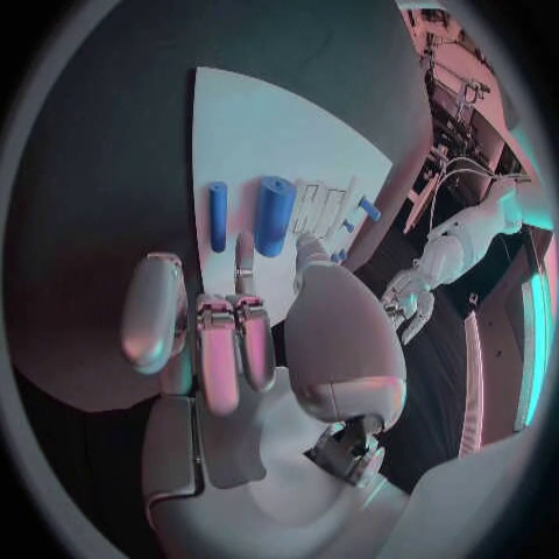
### Could you estimate how far the thin cylinder at (219, 214) is from the camera, in mm?
115

### delta depth the surface at (403, 169) vs the surface at (188, 227), in mm?
198

### camera to the thick cylinder at (275, 214) distance pls
(in mm)
130

### Depth to the surface at (210, 111), please. (in mm)
77

### Calculate the distance from the thick cylinder at (275, 214) to the thin cylinder at (219, 214). (in mm)
47

### The surface at (323, 164) and the surface at (358, 252): which of them is farther from the lens?
surface at (358, 252)

